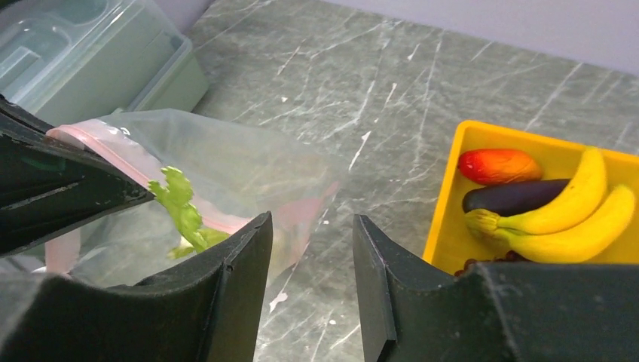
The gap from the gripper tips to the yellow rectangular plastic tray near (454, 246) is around 37.0 centimeters.
